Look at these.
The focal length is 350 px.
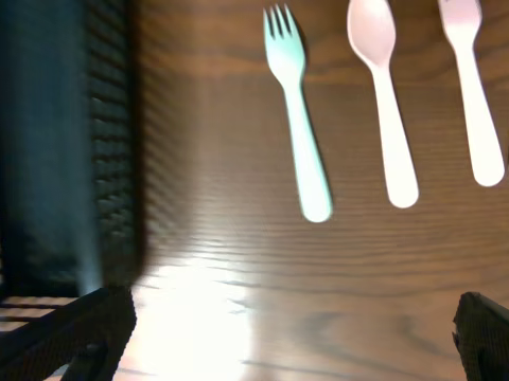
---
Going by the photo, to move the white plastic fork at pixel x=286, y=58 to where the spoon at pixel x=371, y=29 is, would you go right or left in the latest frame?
Right.

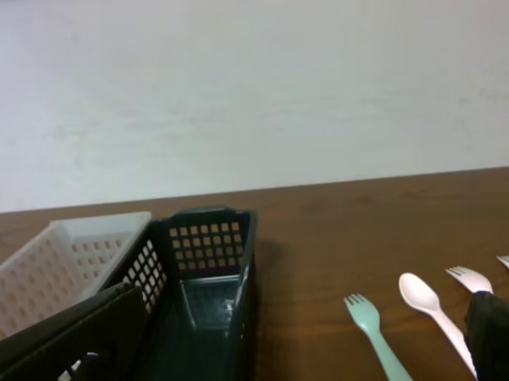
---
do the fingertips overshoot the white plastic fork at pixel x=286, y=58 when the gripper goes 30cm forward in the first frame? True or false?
True.

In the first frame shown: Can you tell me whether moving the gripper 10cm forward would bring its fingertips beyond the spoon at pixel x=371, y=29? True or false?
False.

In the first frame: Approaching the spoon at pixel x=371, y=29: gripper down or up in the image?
Up.

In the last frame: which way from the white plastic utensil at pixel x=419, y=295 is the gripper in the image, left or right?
Left.

